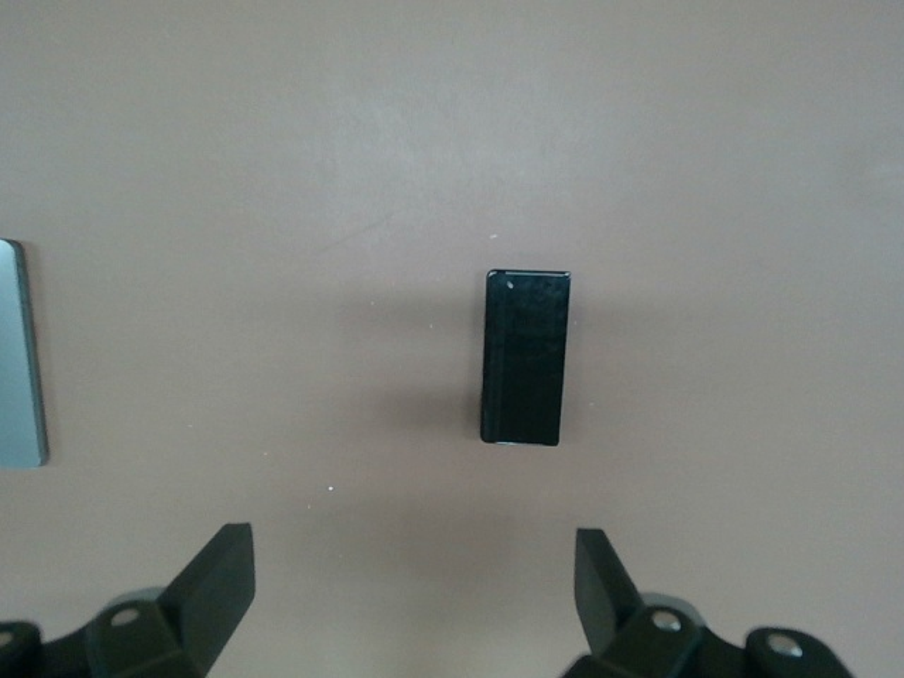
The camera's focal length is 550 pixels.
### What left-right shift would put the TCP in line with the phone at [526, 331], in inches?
From here, 3.0 in right.

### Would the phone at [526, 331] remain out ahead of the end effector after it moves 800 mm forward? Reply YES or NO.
NO

